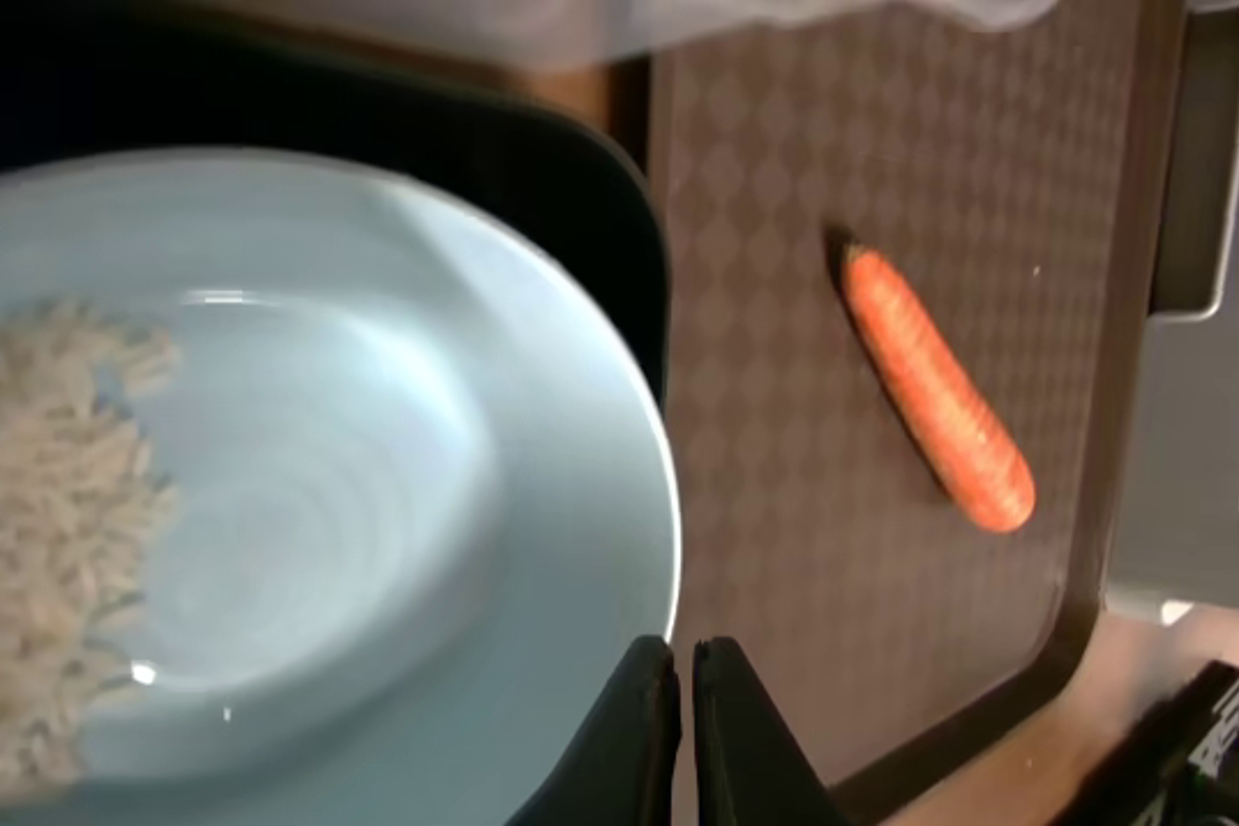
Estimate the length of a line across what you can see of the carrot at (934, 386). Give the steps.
Physical size ≈ 2.2 cm
Edge pixels: (899, 410), (961, 369)
Size in pixels = √((961 − 899)² + (410 − 369)²) = 74 px
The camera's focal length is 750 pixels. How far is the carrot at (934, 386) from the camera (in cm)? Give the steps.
Depth = focal length × physical size / size in pixels = 750 × 2.2 / 74 = 22.3 cm
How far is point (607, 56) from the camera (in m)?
0.161
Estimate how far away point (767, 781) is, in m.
0.060
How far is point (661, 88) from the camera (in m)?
0.171
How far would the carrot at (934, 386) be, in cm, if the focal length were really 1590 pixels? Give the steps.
Depth = focal length × physical size / size in pixels = 1590 × 2.2 / 74 = 47.3 cm
